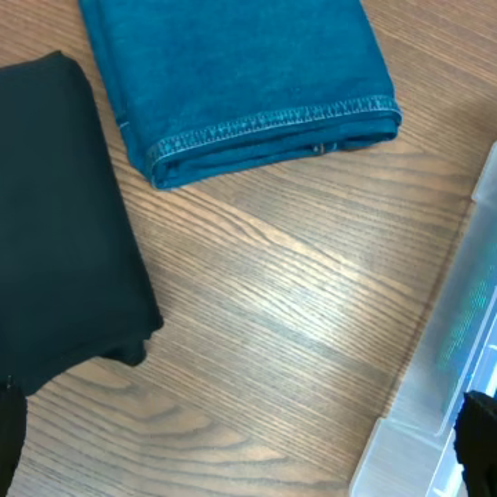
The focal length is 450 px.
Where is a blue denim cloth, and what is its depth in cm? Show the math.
Location: (247, 80)
Opposite edges: (109, 97), (374, 40)
Apparent span = sqrt((374 - 109)^2 + (97 - 40)^2) = 271 px
Actual span ≈ 21.3 cm
Distance from the camera = focal length * actual span / apparent span = 450 * 21.3 / 271 = 35.4 cm
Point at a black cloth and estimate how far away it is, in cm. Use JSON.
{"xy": [33, 276], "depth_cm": 30.8}
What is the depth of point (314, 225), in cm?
37.7
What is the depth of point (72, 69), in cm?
34.6
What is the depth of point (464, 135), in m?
0.402
